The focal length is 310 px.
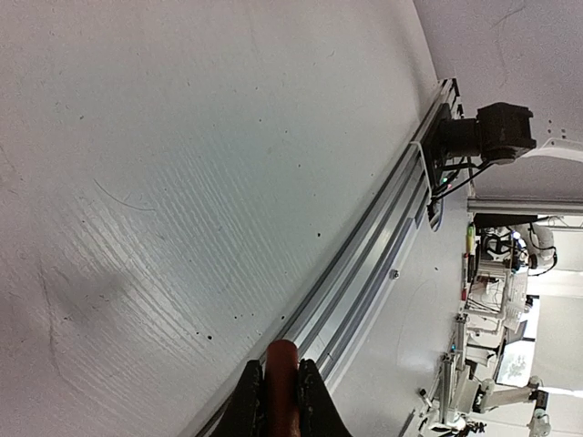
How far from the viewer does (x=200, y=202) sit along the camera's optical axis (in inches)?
6.42

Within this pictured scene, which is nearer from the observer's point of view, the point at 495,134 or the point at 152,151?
the point at 152,151

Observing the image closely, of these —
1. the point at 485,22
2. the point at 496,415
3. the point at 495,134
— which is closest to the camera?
the point at 495,134

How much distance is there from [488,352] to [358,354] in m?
2.531

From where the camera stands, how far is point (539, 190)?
22.10 inches

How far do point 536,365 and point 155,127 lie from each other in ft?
18.910

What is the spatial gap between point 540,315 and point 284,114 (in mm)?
5776

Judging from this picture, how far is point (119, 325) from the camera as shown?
0.129 m

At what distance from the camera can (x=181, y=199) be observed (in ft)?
0.507

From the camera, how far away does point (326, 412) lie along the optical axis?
0.212ft

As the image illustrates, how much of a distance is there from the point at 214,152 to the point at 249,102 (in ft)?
0.140

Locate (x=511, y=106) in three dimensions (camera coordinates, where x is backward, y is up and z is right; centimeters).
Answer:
(-34.7, 15.3, 32.9)

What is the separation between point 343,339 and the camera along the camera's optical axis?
25.2 centimetres

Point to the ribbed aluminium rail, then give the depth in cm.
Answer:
(364, 274), 27.7 cm

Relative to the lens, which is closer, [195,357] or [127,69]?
[127,69]

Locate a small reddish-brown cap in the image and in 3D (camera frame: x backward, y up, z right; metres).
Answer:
(283,350), at (-0.091, -0.043, 0.000)

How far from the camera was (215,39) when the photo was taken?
6.45 inches

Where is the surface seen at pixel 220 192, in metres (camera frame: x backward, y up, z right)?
(-0.173, 0.012, -0.035)

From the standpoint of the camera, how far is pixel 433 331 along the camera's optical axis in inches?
19.01
